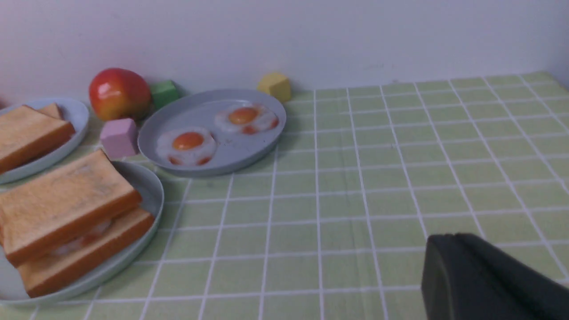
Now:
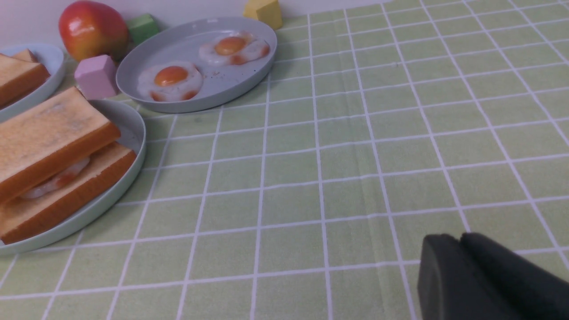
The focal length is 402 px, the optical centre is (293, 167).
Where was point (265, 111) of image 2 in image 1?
[271, 181]
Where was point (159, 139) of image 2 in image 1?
[174, 201]
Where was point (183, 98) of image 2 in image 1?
[198, 163]
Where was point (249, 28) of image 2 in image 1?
[261, 101]
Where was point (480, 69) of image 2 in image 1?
[465, 157]
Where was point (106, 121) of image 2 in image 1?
[130, 188]
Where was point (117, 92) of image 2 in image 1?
[137, 152]
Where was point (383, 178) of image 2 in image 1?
[376, 255]
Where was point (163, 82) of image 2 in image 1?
[181, 146]
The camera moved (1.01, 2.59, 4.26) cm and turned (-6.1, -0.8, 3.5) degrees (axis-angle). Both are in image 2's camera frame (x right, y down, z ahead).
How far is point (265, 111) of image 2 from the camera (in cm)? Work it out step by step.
Match in image 1: (271, 181)
Lens distortion: small
Without the rotation = (271, 181) rotated by (6.1, 0.8, -3.5) degrees = (276, 139)
Shift in y = 139 − 111 = 28 px
Pixels from centre = 139 − 167 = -28 px
Depth = (focal length × move down − pixels from centre × move ahead) ÷ shift = (402 × 2.59 − (-28) × 4.26) ÷ 28 = (1041.18 − (-119.28)) ÷ 28 = 1160.46 ÷ 28 = 41.4 cm
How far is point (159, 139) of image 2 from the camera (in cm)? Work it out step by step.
Match in image 1: (174, 201)
Lens distortion: small
Without the rotation = (174, 201) rotated by (6.1, 0.8, -3.5) degrees = (182, 165)
Shift in y = 165 − 139 = 26 px
Pixels from centre = 165 − 167 = -2 px
Depth = (focal length × move down − pixels from centre × move ahead) ÷ shift = (402 × 2.59 − (-2) × 4.26) ÷ 26 = (1041.18 − (-8.52)) ÷ 26 = 1049.7 ÷ 26 = 40.4 cm
